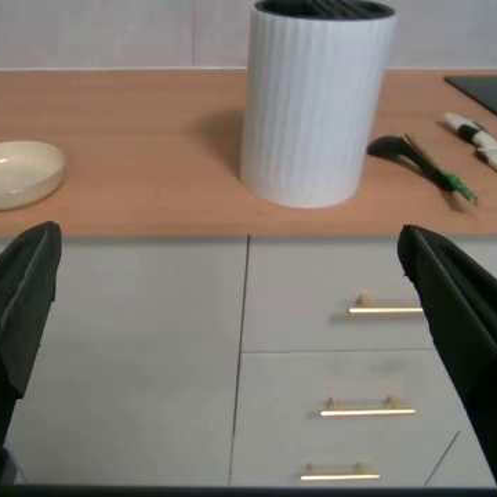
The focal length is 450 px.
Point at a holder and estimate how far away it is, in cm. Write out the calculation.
Location: (318, 101)
Edge pixels: (245, 98), (375, 106)
Apparent size = √((375 − 245)² + (106 − 98)²) = 130 px
Real size ≈ 12.9 cm
Depth = focal length × real size ÷ apparent size = 450 × 12.9 ÷ 130 = 44.7 cm
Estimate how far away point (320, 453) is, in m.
0.813
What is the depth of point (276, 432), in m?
0.762
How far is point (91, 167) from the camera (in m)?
0.571
